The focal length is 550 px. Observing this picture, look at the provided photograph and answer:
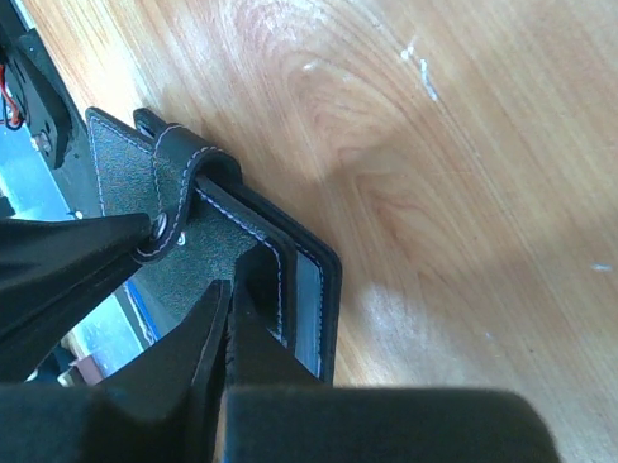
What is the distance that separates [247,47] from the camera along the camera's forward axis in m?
0.12

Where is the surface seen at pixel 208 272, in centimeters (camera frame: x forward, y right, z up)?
(15.7, -3.0, -1.2)

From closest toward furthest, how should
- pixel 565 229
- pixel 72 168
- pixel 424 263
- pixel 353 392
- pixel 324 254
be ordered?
pixel 353 392 → pixel 565 229 → pixel 424 263 → pixel 324 254 → pixel 72 168

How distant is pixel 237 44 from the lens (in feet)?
0.42

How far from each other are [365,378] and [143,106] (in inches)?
4.72

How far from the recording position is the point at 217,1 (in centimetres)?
12.7

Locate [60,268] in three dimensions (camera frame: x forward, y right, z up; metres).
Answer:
(0.132, -0.063, -0.009)

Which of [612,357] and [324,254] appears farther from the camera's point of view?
[324,254]

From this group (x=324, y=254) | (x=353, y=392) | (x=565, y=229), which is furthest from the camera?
(x=324, y=254)

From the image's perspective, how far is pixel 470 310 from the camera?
0.11 m

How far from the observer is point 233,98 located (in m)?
0.14

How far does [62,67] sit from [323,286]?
0.640 feet

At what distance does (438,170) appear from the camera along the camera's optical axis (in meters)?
0.10

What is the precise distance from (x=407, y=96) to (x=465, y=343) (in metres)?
0.05

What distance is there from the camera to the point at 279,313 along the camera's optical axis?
13.3 centimetres

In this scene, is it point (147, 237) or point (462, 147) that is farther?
point (147, 237)

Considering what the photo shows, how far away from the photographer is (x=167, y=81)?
16.6cm

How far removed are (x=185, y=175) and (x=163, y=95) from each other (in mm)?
43

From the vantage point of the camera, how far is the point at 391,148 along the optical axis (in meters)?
0.10

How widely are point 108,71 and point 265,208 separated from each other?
0.11 metres

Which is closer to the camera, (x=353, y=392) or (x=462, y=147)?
(x=353, y=392)

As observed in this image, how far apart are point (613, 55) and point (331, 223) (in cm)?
7.2

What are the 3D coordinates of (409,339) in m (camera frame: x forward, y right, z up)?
(0.126, 0.022, -0.024)
